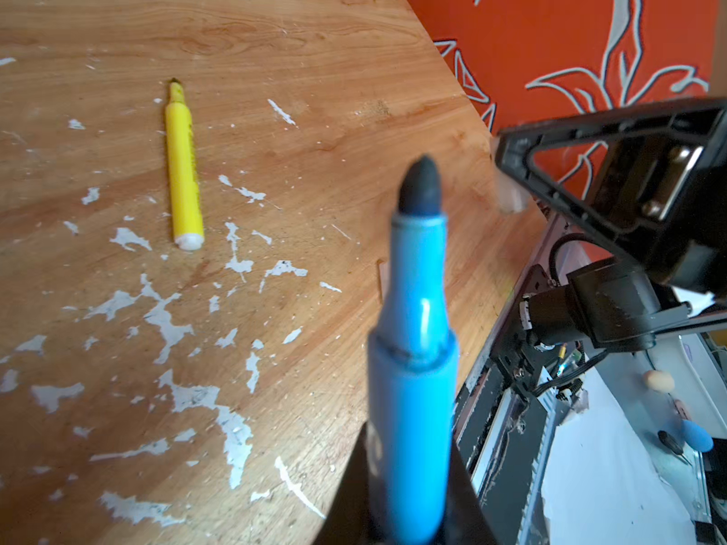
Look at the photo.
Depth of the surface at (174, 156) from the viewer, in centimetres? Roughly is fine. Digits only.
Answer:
21
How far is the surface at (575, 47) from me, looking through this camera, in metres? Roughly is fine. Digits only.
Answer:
0.45
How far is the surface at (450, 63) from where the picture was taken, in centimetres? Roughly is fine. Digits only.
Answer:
59
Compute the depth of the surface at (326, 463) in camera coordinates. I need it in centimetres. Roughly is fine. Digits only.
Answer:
21
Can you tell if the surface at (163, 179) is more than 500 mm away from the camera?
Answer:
no
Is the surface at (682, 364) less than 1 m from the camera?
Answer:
yes
